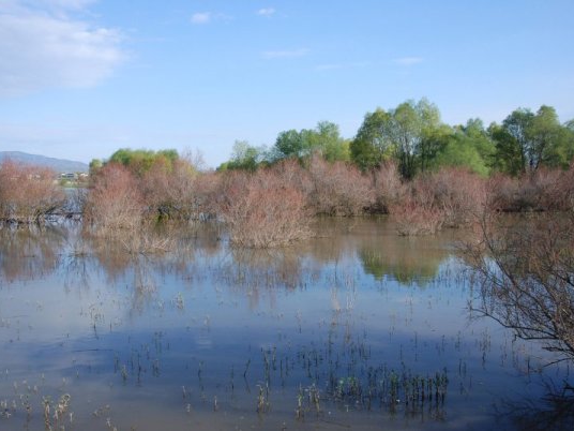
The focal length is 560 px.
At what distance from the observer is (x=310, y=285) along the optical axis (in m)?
14.1

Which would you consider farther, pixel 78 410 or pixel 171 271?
pixel 171 271

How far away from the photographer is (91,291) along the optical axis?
1381cm

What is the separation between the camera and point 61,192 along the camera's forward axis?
118ft

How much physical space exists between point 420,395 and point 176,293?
758cm

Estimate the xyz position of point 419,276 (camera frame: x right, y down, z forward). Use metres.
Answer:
(3.58, 1.64, 15.32)

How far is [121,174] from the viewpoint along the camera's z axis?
3569 cm

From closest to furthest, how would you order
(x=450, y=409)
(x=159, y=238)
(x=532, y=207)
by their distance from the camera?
(x=450, y=409)
(x=159, y=238)
(x=532, y=207)

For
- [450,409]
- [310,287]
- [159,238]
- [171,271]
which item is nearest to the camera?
[450,409]

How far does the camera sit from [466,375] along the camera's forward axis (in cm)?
793

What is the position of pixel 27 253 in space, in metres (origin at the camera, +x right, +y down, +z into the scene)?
(-9.71, 1.42, 20.97)

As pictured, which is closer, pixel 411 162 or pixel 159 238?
pixel 159 238

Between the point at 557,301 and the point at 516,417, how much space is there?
1465 millimetres

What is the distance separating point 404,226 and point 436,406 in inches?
723

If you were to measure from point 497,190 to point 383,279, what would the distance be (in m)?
21.3

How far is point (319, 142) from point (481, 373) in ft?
177

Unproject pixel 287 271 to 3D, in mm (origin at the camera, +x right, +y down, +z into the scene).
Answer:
(15, 1614, 16189)

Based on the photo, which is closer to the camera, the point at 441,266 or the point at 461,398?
the point at 461,398

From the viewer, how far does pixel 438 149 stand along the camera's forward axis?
5016 centimetres

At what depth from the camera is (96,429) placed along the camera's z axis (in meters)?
6.38

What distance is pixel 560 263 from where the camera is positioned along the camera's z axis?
720 cm

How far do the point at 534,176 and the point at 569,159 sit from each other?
1495 centimetres

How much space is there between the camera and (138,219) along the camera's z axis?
86.9 ft
